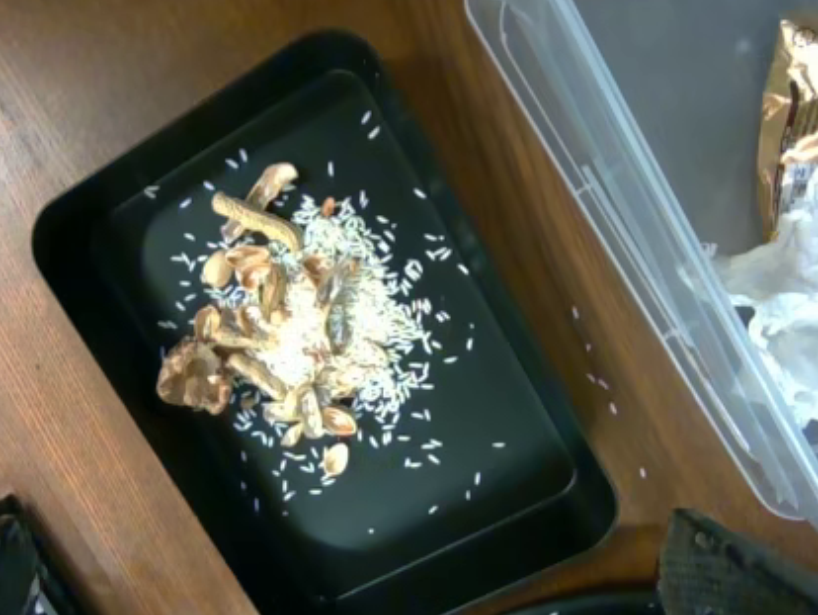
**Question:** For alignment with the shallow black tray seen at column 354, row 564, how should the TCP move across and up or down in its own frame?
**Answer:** 0.001 metres right, 0.213 metres down

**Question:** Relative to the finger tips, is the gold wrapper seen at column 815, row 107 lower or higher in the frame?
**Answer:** higher

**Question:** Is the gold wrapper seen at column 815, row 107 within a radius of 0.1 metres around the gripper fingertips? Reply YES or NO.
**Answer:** NO

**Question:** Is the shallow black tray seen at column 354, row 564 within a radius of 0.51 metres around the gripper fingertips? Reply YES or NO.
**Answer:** YES

